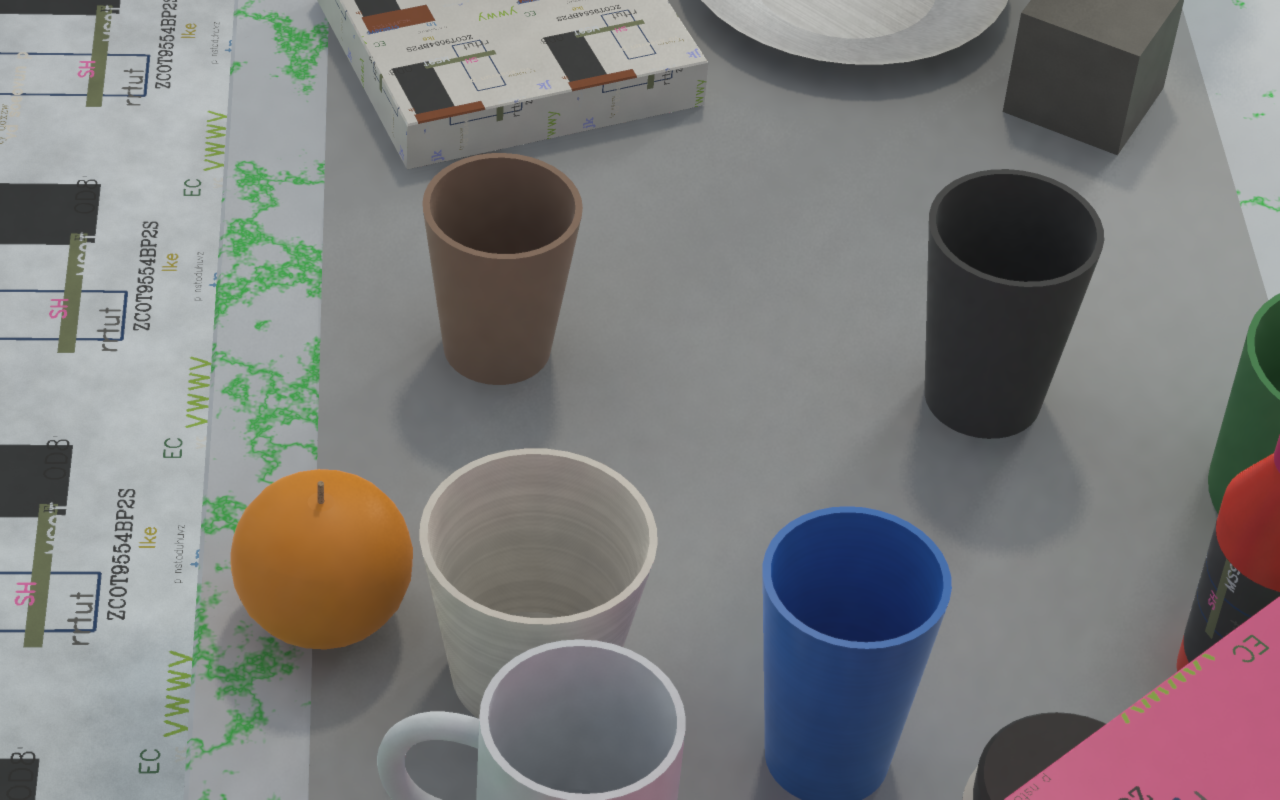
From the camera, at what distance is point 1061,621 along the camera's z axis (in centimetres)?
122.1

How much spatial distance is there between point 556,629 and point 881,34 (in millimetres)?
481

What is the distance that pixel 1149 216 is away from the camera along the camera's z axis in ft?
4.594

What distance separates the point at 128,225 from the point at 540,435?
1110 mm

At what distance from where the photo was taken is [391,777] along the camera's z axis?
1089 millimetres

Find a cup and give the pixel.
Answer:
(840, 683)

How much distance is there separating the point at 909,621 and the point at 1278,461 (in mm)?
148

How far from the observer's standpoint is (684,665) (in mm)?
1192

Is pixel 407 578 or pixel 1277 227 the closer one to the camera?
pixel 407 578

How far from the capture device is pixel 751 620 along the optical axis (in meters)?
1.211

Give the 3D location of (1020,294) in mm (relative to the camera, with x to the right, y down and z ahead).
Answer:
(153, -42, 1218)

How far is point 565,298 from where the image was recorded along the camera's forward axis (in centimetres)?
133.7

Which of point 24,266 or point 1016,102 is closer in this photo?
point 1016,102

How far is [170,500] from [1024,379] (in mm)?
991

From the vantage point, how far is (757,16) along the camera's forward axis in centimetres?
147.0

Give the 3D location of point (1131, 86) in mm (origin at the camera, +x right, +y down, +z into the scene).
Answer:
(227, -145, 1401)

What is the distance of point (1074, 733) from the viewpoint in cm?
105.6

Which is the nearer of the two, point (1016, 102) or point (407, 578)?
point (407, 578)
